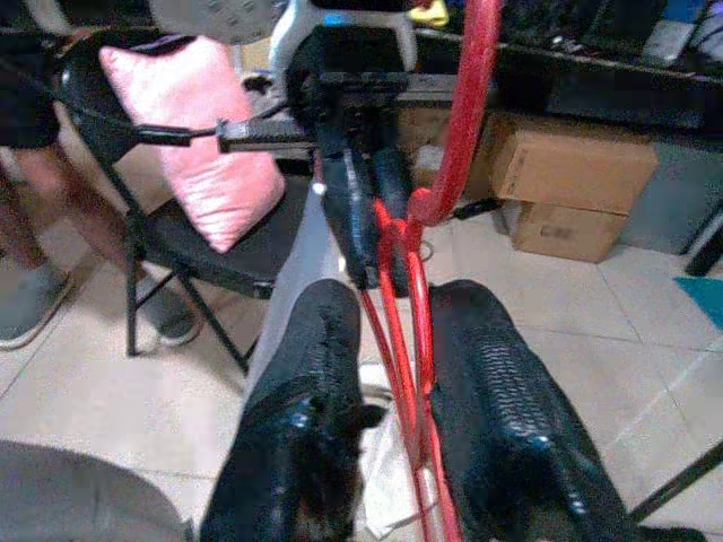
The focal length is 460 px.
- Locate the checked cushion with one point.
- I can't answer that: there isn't a checked cushion in the photo.
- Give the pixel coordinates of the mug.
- I can't find the mug in this picture.
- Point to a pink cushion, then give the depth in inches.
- [215, 186], 34.7 inches
